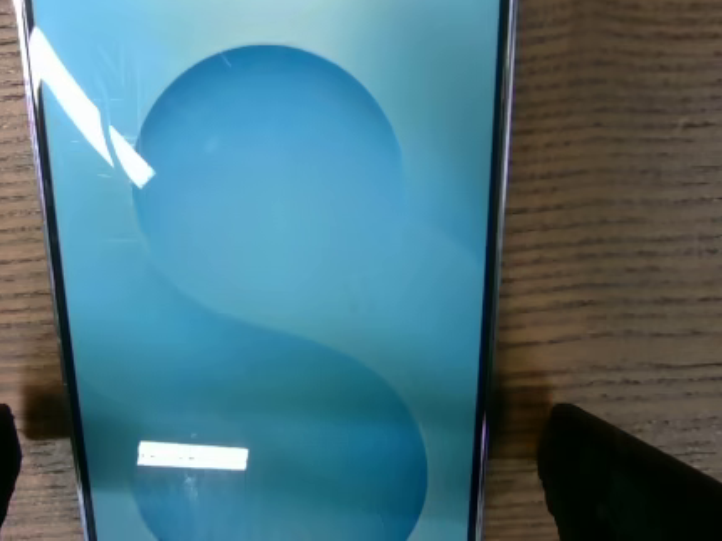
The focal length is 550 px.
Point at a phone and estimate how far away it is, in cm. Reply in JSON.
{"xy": [268, 74], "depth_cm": 8.3}
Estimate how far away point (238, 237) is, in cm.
8.9
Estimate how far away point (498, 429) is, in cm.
9.9
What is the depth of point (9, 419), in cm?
9.2
